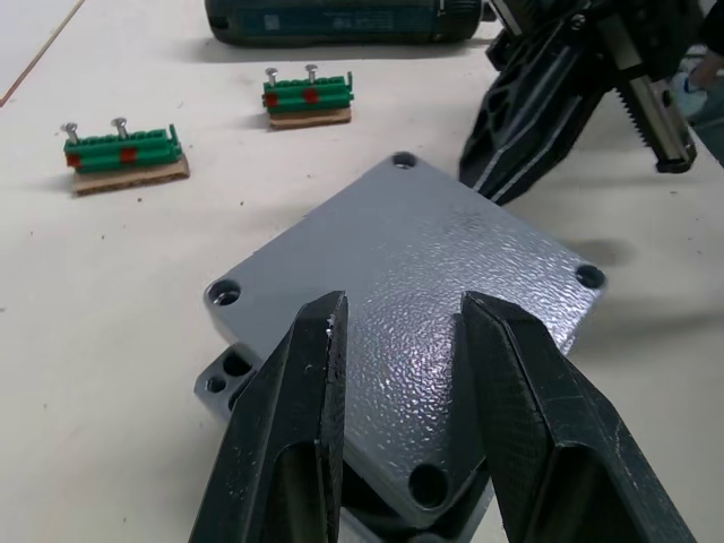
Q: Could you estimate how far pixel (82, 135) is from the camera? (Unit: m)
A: About 0.228 m.
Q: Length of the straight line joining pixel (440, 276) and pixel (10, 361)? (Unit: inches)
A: About 5.9 in.
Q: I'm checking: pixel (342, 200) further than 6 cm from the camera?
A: Yes.
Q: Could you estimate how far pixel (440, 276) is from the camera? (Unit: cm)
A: About 11.3 cm.
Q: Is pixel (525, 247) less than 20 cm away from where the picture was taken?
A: Yes.
